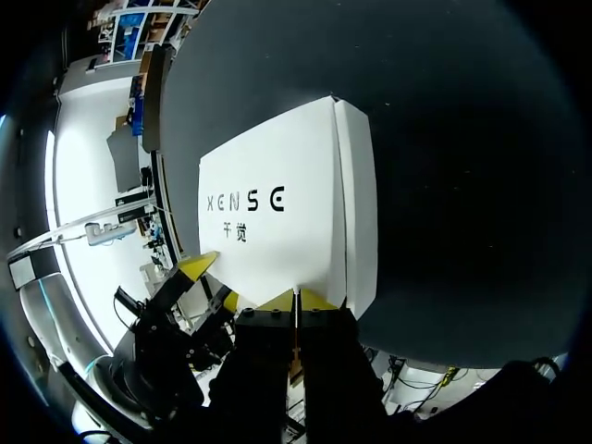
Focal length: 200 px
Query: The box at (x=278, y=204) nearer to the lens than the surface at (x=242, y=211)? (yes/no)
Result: Yes
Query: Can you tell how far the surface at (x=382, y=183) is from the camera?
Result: 12.0cm
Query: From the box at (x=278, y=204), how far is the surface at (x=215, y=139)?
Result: 21.6cm
